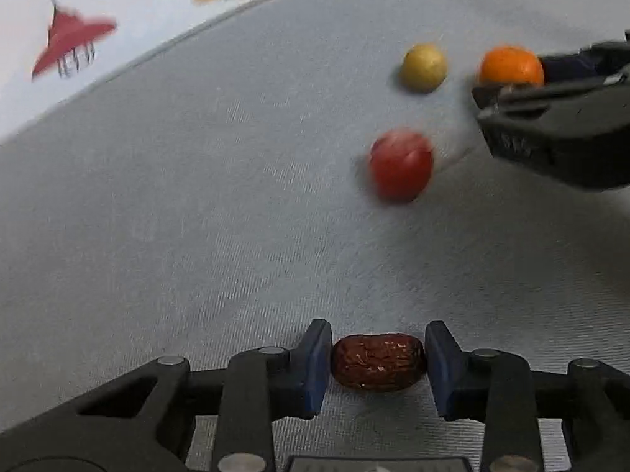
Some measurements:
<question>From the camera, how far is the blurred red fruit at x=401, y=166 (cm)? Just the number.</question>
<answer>20</answer>
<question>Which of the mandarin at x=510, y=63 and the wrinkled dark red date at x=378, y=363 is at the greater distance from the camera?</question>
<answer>mandarin</answer>
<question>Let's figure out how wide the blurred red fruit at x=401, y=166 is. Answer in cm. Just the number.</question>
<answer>3</answer>
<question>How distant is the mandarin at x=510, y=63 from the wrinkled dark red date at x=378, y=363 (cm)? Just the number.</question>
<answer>17</answer>
